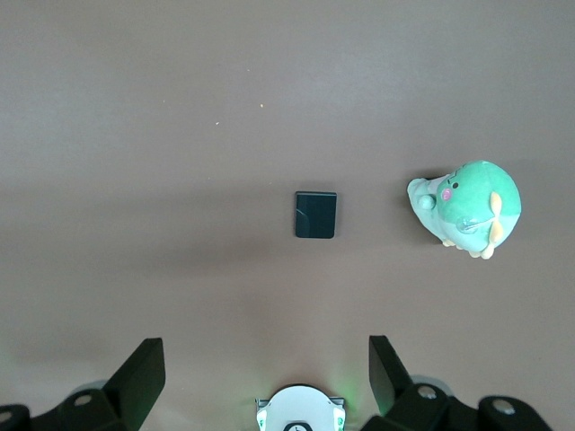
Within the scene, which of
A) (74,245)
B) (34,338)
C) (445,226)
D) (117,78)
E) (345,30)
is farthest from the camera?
(34,338)

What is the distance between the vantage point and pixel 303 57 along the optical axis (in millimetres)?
569

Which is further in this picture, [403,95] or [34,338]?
[34,338]

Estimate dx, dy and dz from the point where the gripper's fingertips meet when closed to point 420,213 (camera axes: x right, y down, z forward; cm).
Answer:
(22.1, -6.6, 39.5)

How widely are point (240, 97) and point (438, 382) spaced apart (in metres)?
0.681

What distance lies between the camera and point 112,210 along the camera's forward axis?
0.651 metres

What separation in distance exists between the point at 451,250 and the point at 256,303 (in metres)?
0.383

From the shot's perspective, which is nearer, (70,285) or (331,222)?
(331,222)

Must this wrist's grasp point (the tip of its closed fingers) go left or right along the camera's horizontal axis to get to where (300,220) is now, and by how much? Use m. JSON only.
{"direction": "right", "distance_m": 0.030}

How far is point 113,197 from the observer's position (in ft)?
2.116

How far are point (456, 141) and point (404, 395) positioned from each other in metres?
0.575

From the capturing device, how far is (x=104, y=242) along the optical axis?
0.669 meters

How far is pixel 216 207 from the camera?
641 mm

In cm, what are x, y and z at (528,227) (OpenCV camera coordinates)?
(43.1, 1.9, 62.1)

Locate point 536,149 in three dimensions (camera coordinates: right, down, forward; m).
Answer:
(0.421, -0.115, 0.587)

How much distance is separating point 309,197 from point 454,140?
0.870ft

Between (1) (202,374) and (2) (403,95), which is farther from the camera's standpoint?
(1) (202,374)

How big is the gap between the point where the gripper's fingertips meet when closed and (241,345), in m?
0.592

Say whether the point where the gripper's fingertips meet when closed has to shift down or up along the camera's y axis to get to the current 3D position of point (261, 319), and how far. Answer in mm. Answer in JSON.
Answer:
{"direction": "down", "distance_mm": 145}

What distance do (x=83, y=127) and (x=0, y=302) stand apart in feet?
1.378

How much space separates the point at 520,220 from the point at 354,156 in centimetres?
32.2

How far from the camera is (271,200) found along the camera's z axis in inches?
24.92

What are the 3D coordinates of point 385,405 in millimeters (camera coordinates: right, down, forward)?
(34, 68, 124)

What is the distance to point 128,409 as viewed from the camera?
117 millimetres

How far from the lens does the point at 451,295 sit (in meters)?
0.662

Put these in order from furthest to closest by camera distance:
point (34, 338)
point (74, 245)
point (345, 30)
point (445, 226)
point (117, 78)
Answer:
point (34, 338) → point (74, 245) → point (117, 78) → point (345, 30) → point (445, 226)

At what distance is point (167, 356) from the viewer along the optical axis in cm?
72.8
